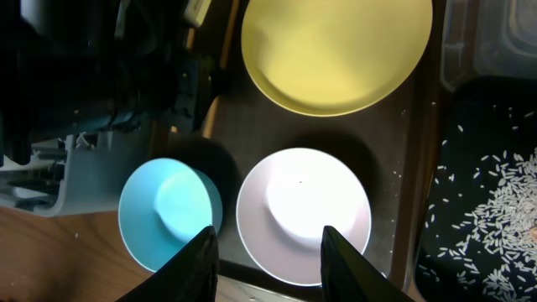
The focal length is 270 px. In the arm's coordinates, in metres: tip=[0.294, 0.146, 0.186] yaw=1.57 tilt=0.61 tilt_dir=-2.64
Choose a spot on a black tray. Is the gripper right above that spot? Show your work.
Black tray: at (482, 134)
Where the gripper would land: (327, 202)
Error right in the picture ≈ 0.137 m
Error up in the picture ≈ 0.063 m
Picture right, in the arm's axes = (cos(yaw), sin(yaw)) = (cos(1.57), sin(1.57)) = (0.001, 1.000)
Picture up, in the arm's axes = (-sin(yaw), cos(yaw)) = (-1.000, 0.001)
Move = error right × picture right + error up × picture up = 0.137 × (0.001, 1.000) + 0.063 × (-1.000, 0.001) = (-0.063, 0.137) m
New position = tip + move = (0.294, 0.146) + (-0.063, 0.137) = (0.231, 0.283) m
Length of the move = √((-0.063)² + 0.137²) = 0.151 m
Lined up (within 0.02 m)? 0.151 ≥ 0.02, so no
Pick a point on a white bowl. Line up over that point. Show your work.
White bowl: at (302, 210)
Where the gripper would land: (327, 202)
Error right in the picture ≈ -0.025 m
Error up in the picture ≈ -0.009 m
Picture right, in the arm's axes = (cos(yaw), sin(yaw)) = (cos(1.57), sin(1.57)) = (0.001, 1.000)
Picture up, in the arm's axes = (-sin(yaw), cos(yaw)) = (-1.000, 0.001)
Move = error right × picture right + error up × picture up = -0.025 × (0.001, 1.000) + (-0.009) × (-1.000, 0.001) = (0.009, -0.025) m
New position = tip + move = (0.294, 0.146) + (0.009, -0.025) = (0.303, 0.121) m
Length of the move = √(0.009² + (-0.025)²) = 0.027 m
Lined up before the move (within 0.02 m)? 0.027 ≥ 0.02, so no
